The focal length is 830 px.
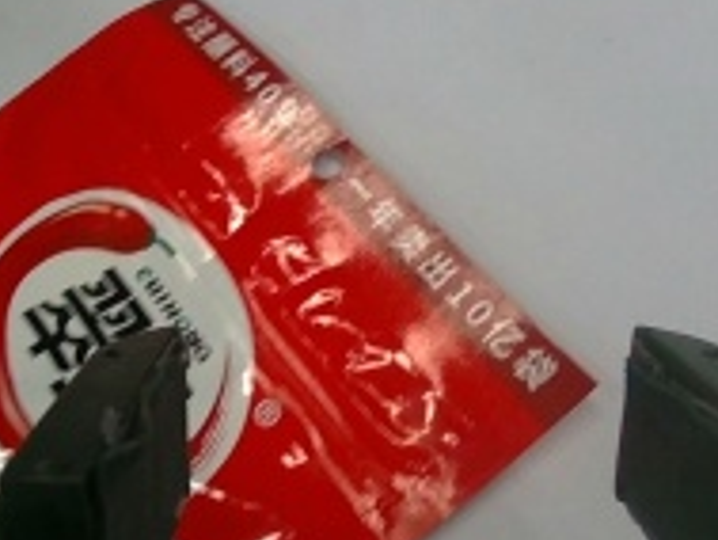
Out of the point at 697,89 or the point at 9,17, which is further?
the point at 9,17

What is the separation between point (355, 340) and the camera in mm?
177

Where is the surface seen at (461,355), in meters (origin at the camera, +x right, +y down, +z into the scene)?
(0.021, 0.018, 0.173)

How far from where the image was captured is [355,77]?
0.212 metres

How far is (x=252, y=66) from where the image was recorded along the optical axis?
0.706ft

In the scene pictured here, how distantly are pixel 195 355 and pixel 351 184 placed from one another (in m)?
0.054

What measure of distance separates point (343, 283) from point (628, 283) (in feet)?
0.200

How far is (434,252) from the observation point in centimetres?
18.6

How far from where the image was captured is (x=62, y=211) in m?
0.205

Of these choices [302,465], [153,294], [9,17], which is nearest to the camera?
[302,465]

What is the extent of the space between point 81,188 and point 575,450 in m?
0.133

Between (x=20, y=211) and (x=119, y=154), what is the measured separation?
29mm

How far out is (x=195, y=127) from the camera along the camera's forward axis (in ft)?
0.684

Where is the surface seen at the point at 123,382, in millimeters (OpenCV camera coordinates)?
(-25, 12, 86)

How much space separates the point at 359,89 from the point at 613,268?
77mm

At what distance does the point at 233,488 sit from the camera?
0.546 feet

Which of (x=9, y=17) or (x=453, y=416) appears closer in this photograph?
(x=453, y=416)

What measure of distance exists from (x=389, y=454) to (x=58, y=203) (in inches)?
4.15

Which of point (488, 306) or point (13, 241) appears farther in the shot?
point (13, 241)

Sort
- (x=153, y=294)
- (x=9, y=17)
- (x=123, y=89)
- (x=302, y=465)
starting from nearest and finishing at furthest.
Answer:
(x=302, y=465) < (x=153, y=294) < (x=123, y=89) < (x=9, y=17)

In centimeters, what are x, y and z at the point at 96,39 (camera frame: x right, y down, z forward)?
(-7.2, -6.3, 23.0)

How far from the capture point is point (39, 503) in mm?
67

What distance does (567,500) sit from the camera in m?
0.160
